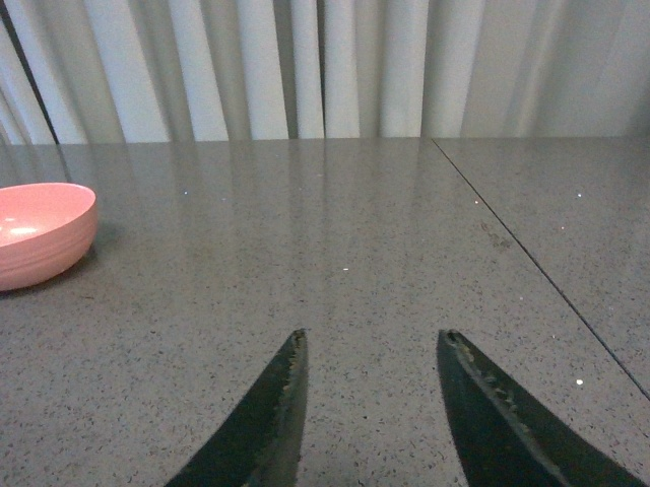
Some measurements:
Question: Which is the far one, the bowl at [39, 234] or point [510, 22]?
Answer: Point [510, 22]

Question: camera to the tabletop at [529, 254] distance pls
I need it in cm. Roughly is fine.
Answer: 38 cm

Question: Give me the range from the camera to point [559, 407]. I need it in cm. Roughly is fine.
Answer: 23 cm

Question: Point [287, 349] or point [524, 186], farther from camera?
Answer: Point [524, 186]

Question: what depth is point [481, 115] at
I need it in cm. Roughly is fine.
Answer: 73 cm

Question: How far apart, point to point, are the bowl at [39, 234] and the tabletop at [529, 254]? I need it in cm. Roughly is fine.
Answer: 42 cm

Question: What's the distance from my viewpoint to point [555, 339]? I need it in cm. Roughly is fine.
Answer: 28 cm

